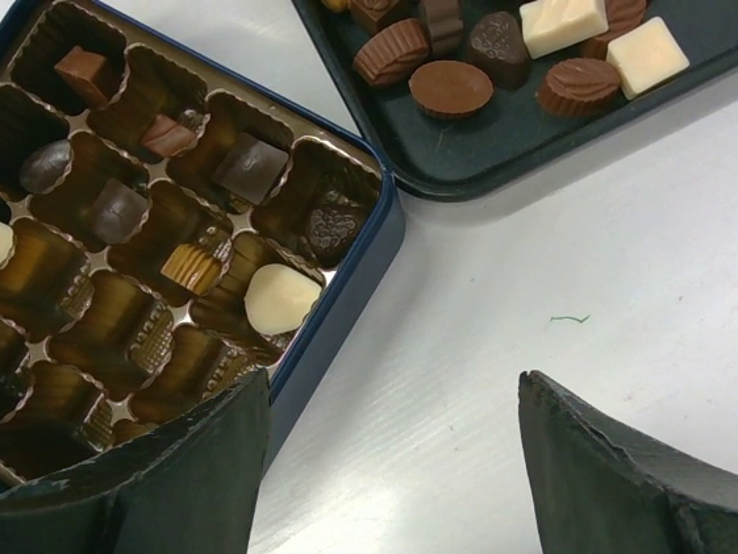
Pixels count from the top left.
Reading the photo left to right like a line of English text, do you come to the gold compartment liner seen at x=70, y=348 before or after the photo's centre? before
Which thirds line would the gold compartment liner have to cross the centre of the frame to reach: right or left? right
